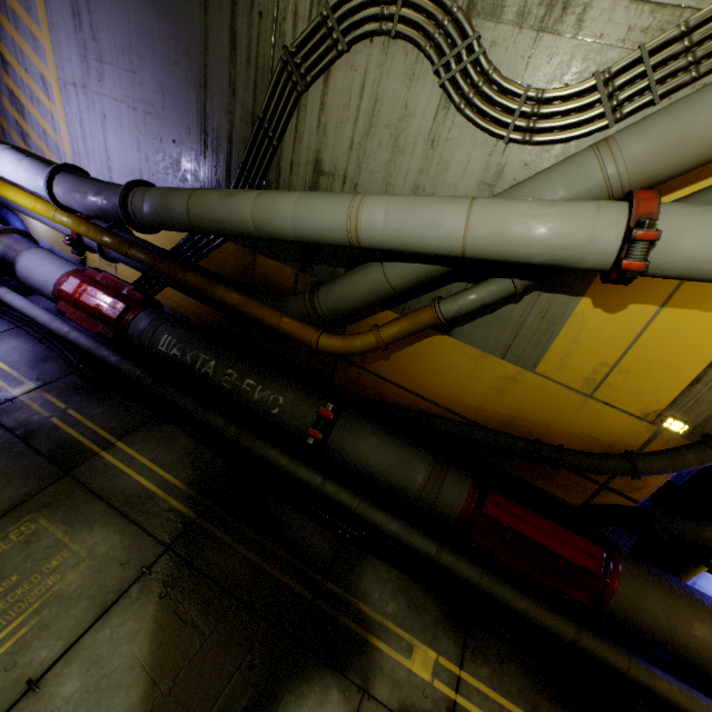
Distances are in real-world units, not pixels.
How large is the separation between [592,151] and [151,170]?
19.0ft

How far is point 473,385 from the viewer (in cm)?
470

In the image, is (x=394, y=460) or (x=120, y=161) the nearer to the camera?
(x=394, y=460)

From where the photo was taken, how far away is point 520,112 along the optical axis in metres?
3.25

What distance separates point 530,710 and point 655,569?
6.64 ft

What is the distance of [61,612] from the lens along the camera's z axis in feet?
9.89

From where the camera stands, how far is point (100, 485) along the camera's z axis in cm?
394

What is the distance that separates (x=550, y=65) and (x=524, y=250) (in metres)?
1.81

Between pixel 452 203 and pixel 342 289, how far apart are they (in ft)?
5.28

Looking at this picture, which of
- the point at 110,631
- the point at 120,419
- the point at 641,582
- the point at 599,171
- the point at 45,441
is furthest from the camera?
the point at 120,419

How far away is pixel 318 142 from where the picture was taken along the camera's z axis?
166 inches

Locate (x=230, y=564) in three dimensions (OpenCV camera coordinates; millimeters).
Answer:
(-1270, 2117, 3613)

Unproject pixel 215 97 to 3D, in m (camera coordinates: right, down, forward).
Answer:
(-1.79, -3.28, 4.52)

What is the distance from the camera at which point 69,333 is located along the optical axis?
17.6ft

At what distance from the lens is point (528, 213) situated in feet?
8.62

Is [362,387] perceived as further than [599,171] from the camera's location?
Yes

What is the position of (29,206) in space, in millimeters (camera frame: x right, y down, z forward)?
(-4912, -2251, 5355)

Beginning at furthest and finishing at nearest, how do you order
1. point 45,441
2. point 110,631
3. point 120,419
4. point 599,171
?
point 120,419, point 45,441, point 110,631, point 599,171

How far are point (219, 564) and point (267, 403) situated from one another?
1.87 m

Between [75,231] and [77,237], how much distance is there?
545 mm

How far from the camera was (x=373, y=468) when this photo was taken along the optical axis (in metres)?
4.35

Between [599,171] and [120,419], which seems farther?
[120,419]

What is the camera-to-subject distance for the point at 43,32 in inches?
206
